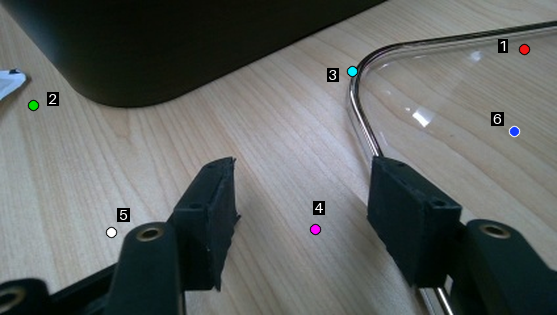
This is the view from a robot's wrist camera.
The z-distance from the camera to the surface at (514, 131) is 13cm.
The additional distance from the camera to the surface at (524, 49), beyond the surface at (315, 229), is 5cm.
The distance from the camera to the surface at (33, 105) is 14cm.
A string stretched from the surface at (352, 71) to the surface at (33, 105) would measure 16cm.
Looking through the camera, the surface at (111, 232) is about 10cm away.
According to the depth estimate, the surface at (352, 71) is 15cm from the camera.
